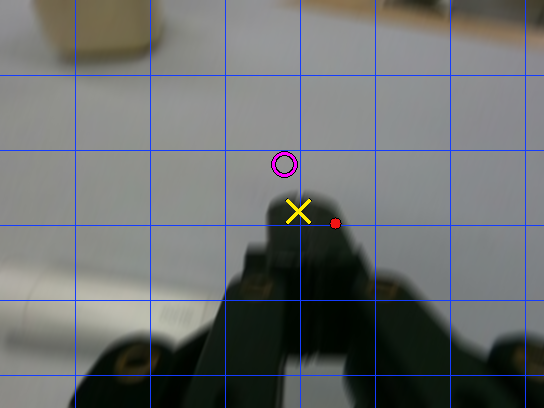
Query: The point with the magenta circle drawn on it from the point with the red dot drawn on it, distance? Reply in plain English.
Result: Measured point to point, the point with the magenta circle drawn on it and the point with the red dot drawn on it are 113 millimetres apart.
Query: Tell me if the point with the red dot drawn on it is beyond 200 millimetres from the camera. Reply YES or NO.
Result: NO
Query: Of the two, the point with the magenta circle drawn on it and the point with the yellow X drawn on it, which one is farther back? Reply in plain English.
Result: Of the point with the magenta circle drawn on it and the point with the yellow X drawn on it, the more distant from the viewpoint is the point with the magenta circle drawn on it.
